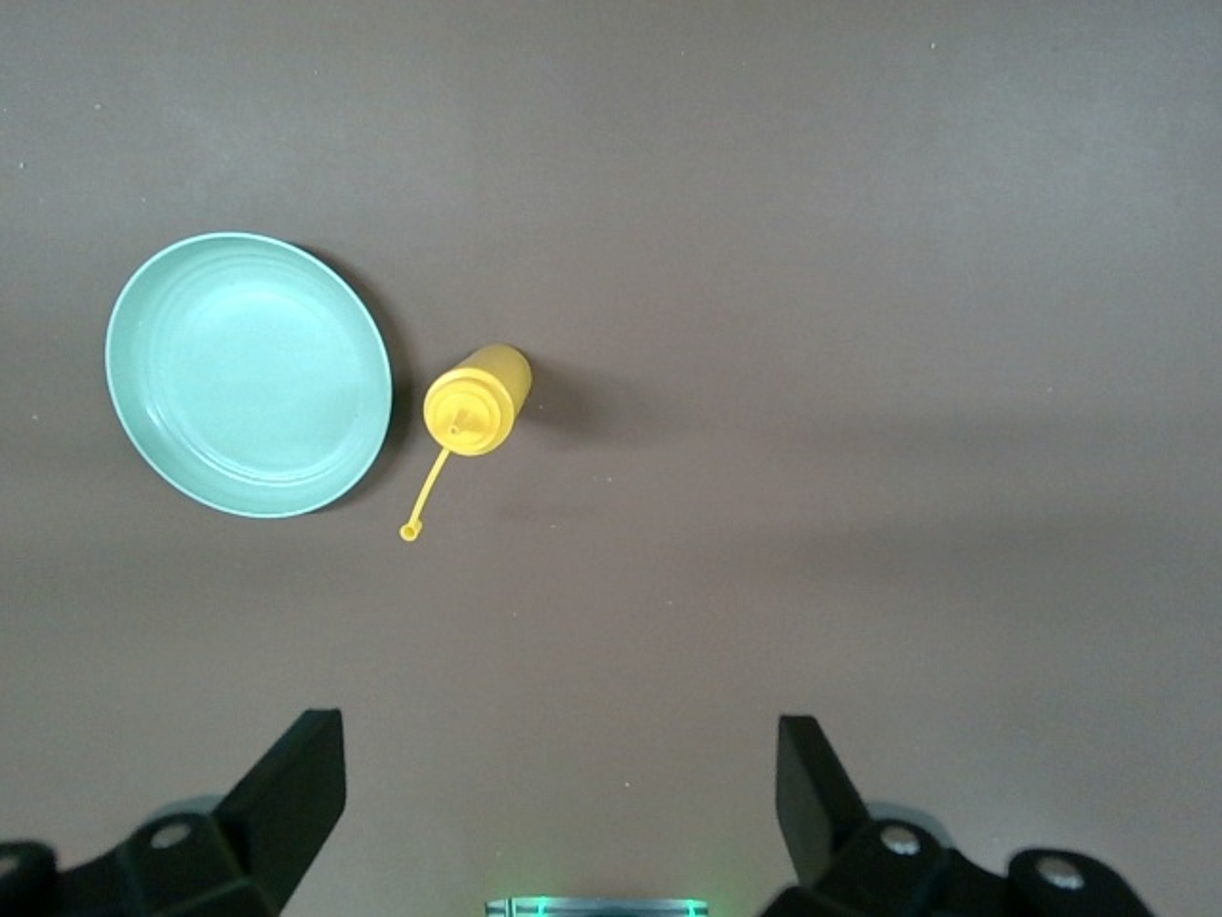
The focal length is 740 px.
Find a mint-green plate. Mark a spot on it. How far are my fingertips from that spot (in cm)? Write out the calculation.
Where the fingertips would meet: at (567, 730), depth ≈ 16.4 cm
Mint-green plate: at (249, 367), depth ≈ 52.6 cm
Forward = object depth − fingertip depth = 52.6 − 16.4 = 36.2 cm
Right of the fingertips ≈ -25.2 cm
Down from the fingertips ≈ -12.7 cm
Straight-line distance = √(forward² + right² + down²) = √(36.2² + (-25.2)² + (-12.7)²) = 45.9 cm
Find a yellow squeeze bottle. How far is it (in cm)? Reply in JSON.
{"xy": [472, 402], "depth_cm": 37.9}
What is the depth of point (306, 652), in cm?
59.4
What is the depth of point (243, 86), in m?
0.48
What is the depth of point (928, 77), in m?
0.47
